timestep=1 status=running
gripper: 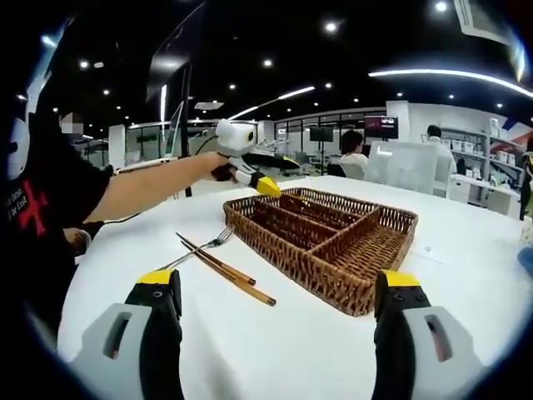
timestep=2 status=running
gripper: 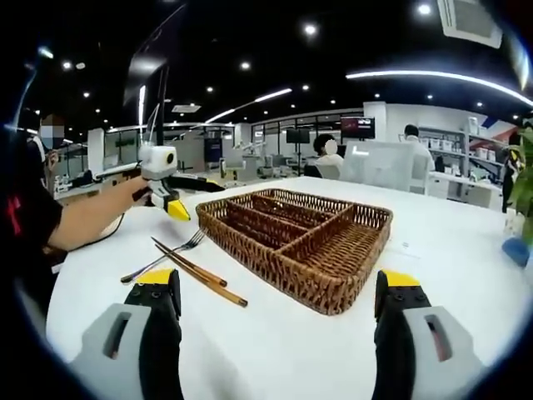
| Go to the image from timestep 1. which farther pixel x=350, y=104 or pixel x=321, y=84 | pixel x=350, y=104 |
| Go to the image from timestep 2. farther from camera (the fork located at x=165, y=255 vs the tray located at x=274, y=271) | the fork |
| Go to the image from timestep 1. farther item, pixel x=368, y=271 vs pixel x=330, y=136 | pixel x=330, y=136 |
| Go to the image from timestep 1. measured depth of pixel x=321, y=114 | 534 cm |
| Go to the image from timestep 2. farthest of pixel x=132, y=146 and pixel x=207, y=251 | pixel x=132, y=146 |
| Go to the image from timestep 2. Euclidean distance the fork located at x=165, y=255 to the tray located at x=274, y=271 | 20 cm |
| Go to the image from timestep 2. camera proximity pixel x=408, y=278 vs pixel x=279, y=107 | pixel x=408, y=278 |
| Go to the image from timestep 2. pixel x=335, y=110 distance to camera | 507 cm |
